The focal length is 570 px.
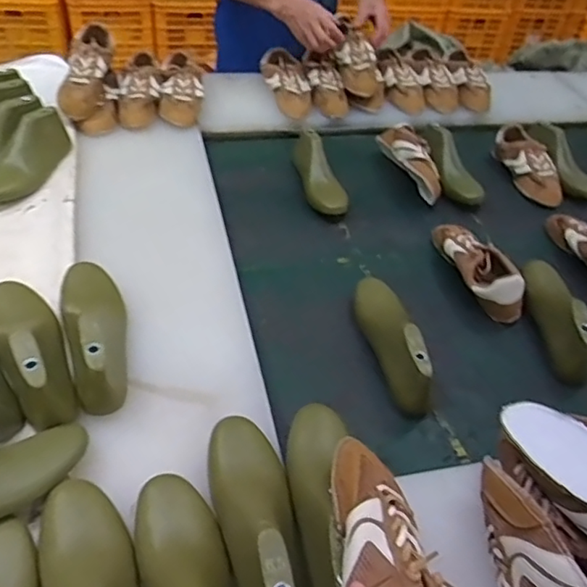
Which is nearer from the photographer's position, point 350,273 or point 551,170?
point 350,273

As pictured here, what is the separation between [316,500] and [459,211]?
0.744 m

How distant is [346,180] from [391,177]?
0.130 m

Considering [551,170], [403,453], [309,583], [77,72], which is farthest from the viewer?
[551,170]

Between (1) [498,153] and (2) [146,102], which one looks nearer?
(2) [146,102]

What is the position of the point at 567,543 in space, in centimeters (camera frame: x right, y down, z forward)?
(25.7, 23.4, 53.6)

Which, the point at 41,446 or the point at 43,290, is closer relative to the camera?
the point at 41,446

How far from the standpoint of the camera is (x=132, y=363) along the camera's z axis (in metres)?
0.714

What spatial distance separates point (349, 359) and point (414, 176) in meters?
0.484

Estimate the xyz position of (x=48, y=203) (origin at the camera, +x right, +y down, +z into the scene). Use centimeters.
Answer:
(-39.8, -14.7, 92.8)

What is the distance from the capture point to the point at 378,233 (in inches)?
41.34

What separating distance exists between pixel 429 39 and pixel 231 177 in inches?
51.06

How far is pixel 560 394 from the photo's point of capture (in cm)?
83.1

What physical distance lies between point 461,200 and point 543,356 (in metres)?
0.379

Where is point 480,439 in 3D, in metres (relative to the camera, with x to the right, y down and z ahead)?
(0.241, 0.188, 0.736)

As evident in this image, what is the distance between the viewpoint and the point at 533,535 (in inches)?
20.08

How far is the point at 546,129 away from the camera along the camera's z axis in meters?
1.296

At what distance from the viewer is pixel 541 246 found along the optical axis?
3.521ft

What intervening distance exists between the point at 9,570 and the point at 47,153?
0.725 metres

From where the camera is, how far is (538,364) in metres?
0.866

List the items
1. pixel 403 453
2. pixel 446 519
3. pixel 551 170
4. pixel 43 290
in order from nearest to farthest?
pixel 446 519 → pixel 403 453 → pixel 43 290 → pixel 551 170

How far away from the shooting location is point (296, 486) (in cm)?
57.8

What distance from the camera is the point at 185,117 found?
45.94 inches
